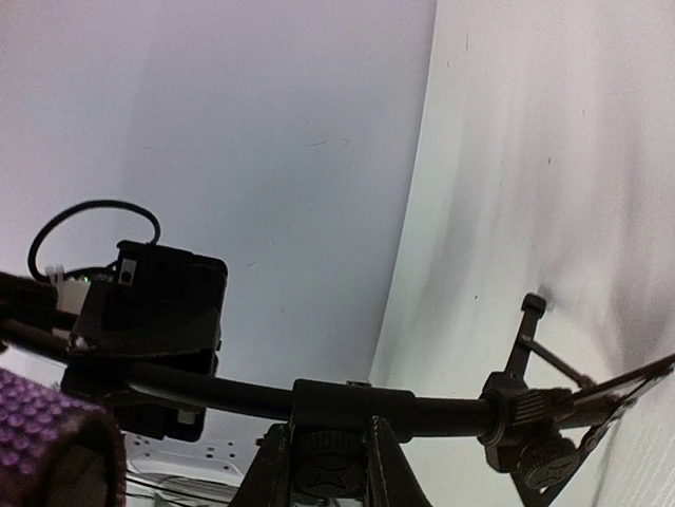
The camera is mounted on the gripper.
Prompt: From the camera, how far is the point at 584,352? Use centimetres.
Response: 16.7 cm

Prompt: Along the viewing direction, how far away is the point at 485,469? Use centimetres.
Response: 22.7 cm

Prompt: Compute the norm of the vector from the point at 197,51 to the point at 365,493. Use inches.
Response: 25.2 in

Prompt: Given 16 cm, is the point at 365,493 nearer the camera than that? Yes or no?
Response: yes

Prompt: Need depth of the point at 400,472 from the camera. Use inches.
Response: 2.6 in

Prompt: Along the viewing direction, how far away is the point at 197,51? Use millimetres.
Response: 520 mm

